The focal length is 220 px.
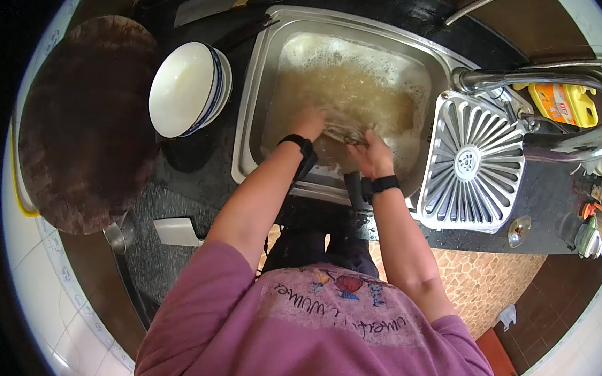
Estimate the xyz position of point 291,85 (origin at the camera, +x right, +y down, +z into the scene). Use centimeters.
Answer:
(-3.1, -25.6, 49.4)

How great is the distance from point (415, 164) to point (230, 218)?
458 mm

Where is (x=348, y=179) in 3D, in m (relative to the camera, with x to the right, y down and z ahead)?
(0.083, -0.015, 0.371)

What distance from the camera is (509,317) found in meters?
1.161

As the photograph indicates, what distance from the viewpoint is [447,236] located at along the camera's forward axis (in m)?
0.457

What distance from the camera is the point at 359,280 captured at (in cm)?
27.2

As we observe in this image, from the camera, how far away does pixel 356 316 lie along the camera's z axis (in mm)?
197

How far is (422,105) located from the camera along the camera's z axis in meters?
0.461

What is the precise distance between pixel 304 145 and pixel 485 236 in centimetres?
57.4

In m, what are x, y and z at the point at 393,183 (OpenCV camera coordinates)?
(0.165, -0.009, 0.361)

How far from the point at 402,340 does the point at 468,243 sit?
18.54 inches

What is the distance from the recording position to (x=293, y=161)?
383 mm

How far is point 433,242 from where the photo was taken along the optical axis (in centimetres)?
46.8

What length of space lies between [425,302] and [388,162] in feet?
0.846

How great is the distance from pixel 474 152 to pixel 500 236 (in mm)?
288

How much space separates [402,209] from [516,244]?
517mm

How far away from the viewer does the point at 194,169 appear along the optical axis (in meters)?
0.487

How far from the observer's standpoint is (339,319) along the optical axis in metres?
0.175
